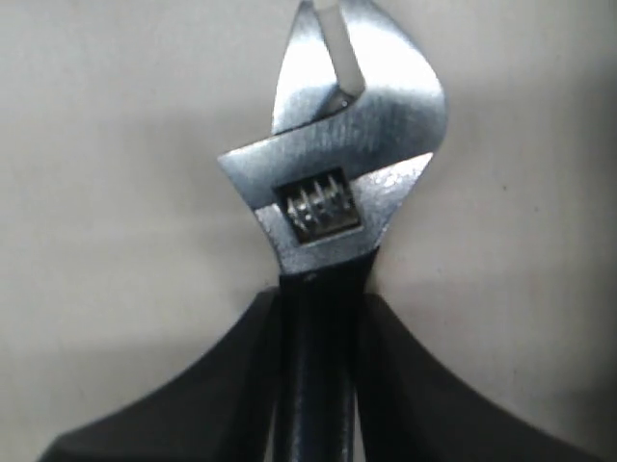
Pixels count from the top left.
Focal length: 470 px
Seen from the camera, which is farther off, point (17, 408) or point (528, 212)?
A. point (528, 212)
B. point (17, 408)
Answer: B. point (17, 408)
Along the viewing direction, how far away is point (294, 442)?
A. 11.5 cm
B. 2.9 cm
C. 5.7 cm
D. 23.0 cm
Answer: A. 11.5 cm
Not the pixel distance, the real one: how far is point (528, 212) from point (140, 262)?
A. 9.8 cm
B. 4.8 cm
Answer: A. 9.8 cm
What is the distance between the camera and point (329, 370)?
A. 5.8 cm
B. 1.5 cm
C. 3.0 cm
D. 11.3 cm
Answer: D. 11.3 cm
